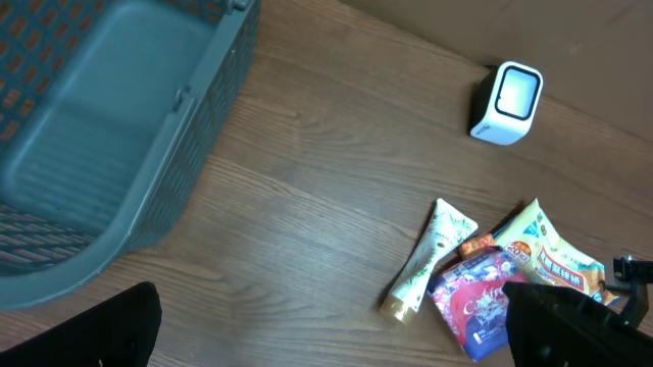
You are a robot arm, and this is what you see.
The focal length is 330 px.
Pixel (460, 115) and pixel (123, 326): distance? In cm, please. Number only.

64.9

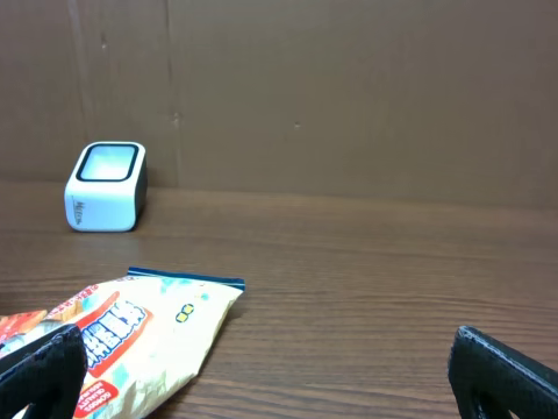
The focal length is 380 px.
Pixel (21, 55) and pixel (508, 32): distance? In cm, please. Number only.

72.0

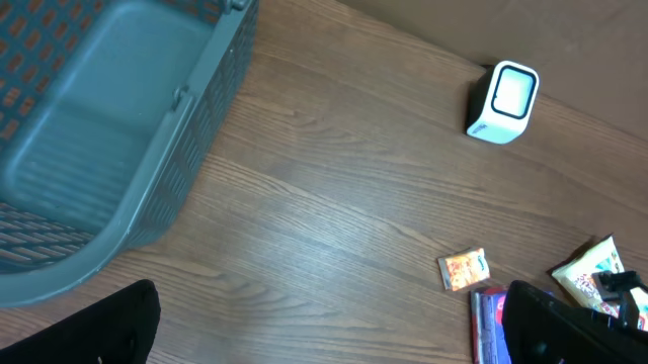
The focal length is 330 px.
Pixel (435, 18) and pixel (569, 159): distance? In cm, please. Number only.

39.0

